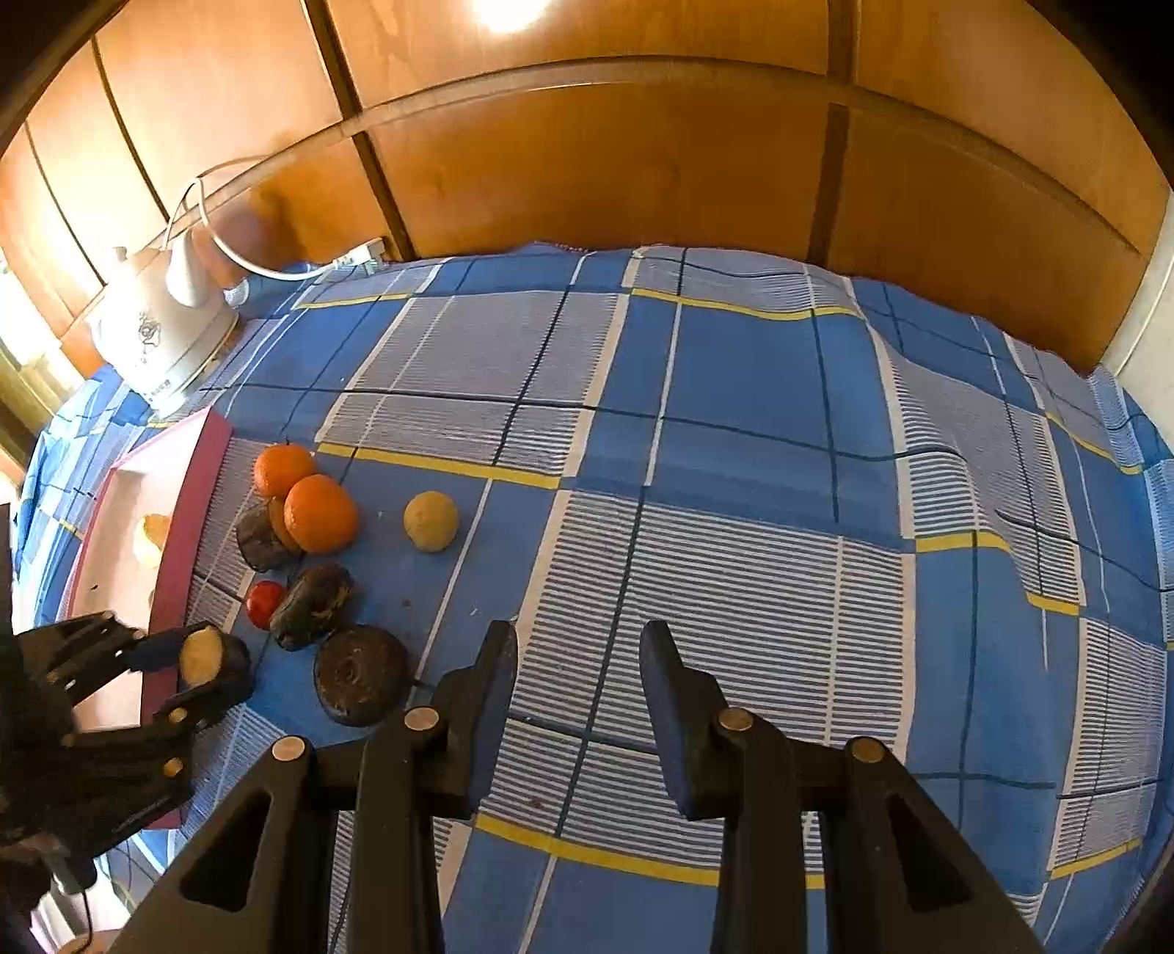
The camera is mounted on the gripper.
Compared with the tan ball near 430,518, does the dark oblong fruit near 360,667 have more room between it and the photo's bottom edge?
No
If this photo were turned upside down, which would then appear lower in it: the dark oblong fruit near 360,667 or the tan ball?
The tan ball
